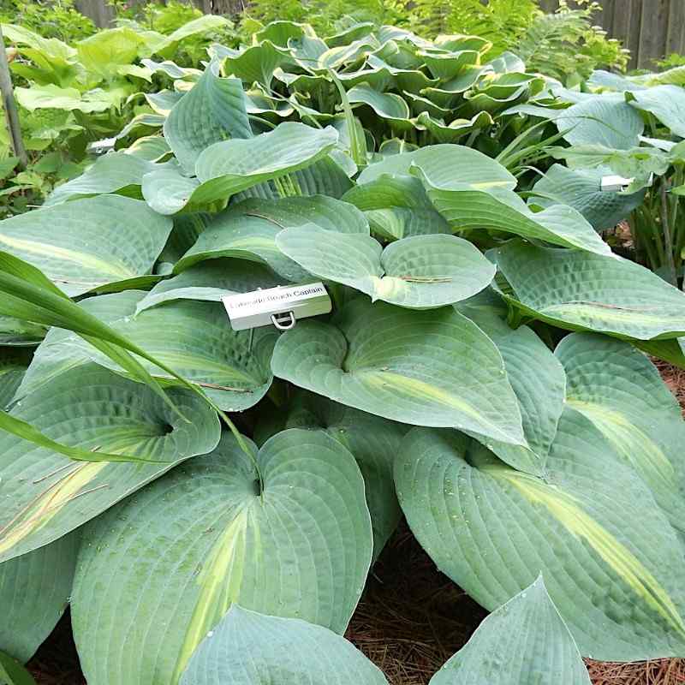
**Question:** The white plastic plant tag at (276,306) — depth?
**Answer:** 84.6cm

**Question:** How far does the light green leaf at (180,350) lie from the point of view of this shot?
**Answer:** 84.8cm

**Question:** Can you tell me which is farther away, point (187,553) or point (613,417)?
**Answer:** point (613,417)

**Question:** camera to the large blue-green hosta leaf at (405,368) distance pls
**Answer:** 82.0cm

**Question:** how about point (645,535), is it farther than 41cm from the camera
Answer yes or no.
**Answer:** yes

